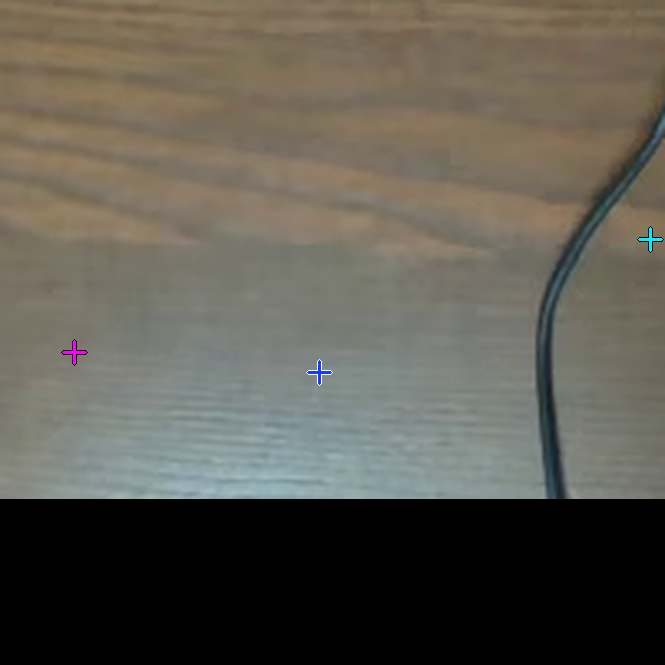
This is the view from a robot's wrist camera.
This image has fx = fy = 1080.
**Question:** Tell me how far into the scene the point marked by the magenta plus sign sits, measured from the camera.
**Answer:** 39.5 cm

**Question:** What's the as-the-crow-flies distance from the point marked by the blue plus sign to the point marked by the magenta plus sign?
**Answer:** 9.0 cm

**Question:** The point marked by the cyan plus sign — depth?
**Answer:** 35.9 cm

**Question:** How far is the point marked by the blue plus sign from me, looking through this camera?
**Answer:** 37.9 cm

